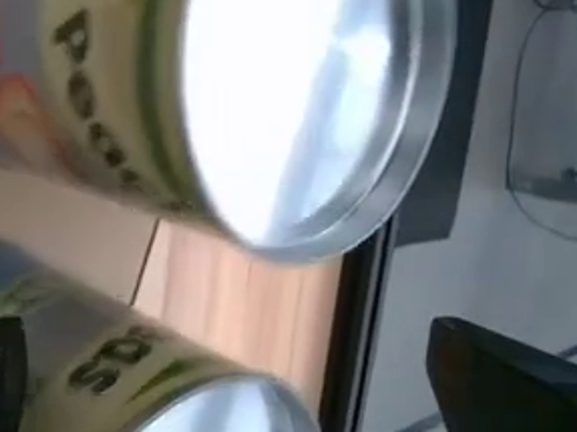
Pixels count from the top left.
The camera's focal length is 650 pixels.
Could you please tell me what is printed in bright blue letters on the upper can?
The letters are dark, not bright blue.
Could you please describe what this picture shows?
Two labelled metal cans are seen close up above a light wood surface, with a dark edge, a pale grey area and dark gripper parts also in view.
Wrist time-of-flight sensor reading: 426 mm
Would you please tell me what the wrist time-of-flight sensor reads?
426 mm
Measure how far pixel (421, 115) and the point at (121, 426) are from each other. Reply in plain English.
Pixel (421, 115) and the point at (121, 426) are 8.4 centimetres apart.
